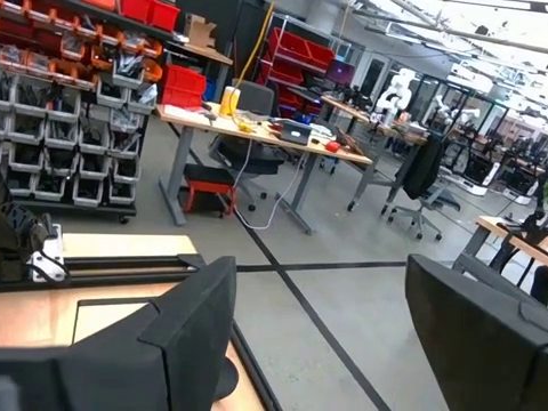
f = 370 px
1. Let me know the depth of the surface at column 266, row 218. Answer in centimetres.
It's about 337 cm away.
2. i need the depth for the surface at column 160, row 96
Answer in centimetres.
I'd say 240 cm.
3. Range to the surface at column 8, row 37 in centimetres?
About 181 cm from the camera.
4. Give me the range from the camera to the surface at column 301, row 83. Answer in centimetres.
Roughly 563 cm from the viewpoint.
5. When you look at this picture and think about how far things are from the camera, which would you say is nearer, the surface at column 183, row 257 or the surface at column 411, row 280?
The nearer one is the surface at column 411, row 280.
6. Camera-to-surface at column 70, row 130 range in centimetres?
214 cm or so.
